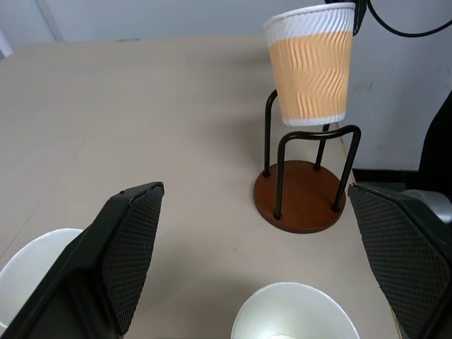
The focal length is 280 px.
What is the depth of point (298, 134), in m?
0.249
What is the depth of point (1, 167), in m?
0.403
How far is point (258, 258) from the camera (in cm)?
26.9
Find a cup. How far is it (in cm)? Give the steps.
Location: (308, 38)
Opposite edges: (273, 71), (350, 60)
Size in pixels = sqrt((350 - 273)**2 + (71 - 60)**2) = 78 px
Physical size ~ 6.4 cm
Depth = focal length * physical size / size in pixels = 280 * 6.4 / 78 = 23.0 cm
